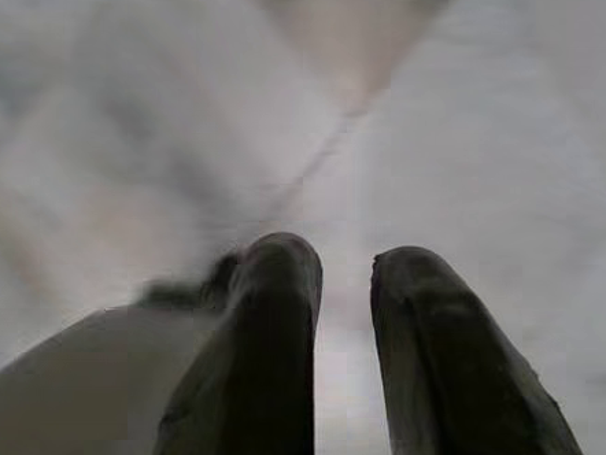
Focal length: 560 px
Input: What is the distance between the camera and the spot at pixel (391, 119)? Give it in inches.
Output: 24.2 inches
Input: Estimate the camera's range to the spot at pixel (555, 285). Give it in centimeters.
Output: 63.1 centimeters
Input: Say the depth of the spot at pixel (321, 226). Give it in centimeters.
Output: 62.8 centimeters
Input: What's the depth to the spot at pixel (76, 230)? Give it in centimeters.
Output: 63.3 centimeters
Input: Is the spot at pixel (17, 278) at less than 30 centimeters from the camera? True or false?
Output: false
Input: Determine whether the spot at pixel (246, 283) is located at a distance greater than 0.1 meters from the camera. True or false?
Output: false
